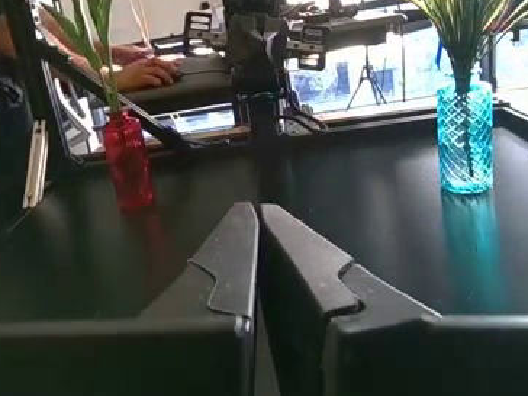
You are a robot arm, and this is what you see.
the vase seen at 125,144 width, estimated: 0.054 metres
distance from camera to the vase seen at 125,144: 0.617 metres
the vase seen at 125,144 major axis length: 0.131 metres
